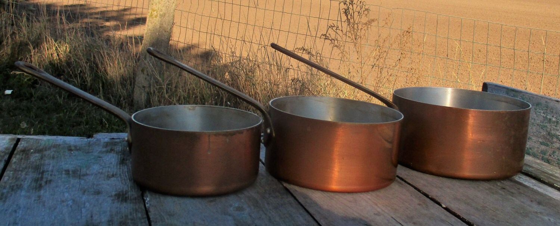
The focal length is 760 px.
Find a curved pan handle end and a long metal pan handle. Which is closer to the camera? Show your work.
Curved pan handle end: pixel (222, 86), depth ≈ 103.7 cm
Long metal pan handle: pixel (335, 76), depth ≈ 116.1 cm
Comparison: 103.7 < 116.1
Answer: curved pan handle end
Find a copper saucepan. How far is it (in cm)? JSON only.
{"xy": [183, 144], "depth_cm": 98.2}
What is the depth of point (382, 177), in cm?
107.0
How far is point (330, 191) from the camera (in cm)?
106.0
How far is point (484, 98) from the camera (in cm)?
126.4
